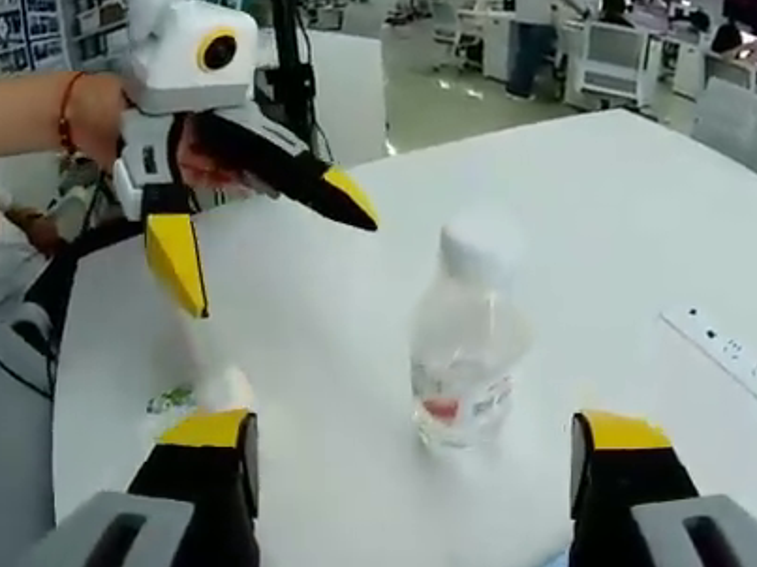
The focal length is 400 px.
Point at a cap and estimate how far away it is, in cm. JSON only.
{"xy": [479, 241], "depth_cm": 14.5}
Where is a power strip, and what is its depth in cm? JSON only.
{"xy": [720, 346], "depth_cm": 28.5}
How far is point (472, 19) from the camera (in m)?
4.148
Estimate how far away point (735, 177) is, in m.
0.588
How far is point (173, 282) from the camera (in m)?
0.143
